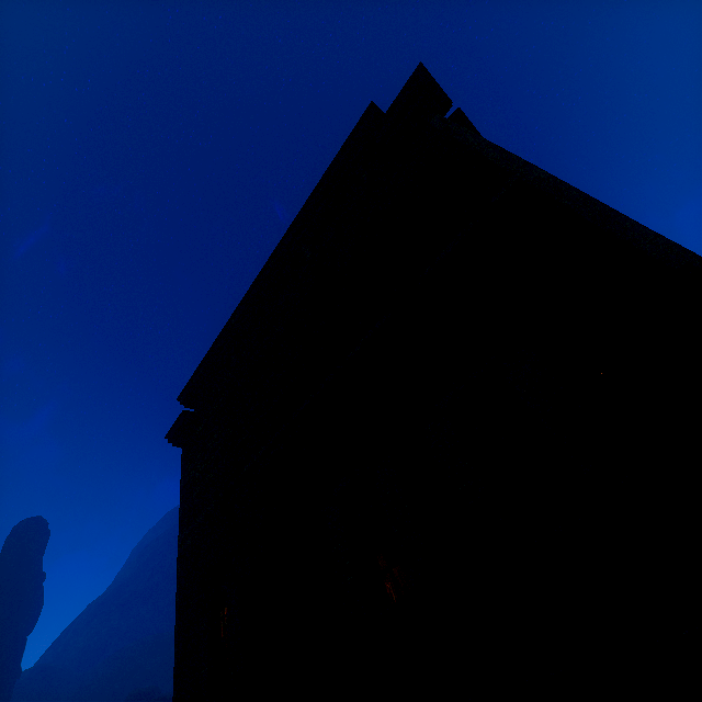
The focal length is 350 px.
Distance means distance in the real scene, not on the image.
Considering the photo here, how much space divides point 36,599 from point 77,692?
17.6 meters

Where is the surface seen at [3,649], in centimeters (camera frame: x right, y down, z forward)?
(-5026, 4327, 5081)

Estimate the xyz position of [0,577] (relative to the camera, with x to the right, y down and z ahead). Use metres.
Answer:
(-56.51, 36.52, 56.59)

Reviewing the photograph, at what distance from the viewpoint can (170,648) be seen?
211 ft

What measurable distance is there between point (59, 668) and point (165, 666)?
2282cm

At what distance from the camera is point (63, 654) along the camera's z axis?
74625mm

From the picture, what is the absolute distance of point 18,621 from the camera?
53656 mm

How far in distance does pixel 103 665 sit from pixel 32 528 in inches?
1092

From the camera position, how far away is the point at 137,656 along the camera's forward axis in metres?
62.4

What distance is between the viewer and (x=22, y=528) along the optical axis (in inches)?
2441

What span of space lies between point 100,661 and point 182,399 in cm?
9812

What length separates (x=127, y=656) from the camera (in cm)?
6281

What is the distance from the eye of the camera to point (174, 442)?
1009 cm

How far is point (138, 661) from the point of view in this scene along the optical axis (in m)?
61.2

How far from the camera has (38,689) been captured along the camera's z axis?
60.2m

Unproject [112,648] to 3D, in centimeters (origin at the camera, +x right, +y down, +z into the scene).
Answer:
(-5008, 6252, 7369)
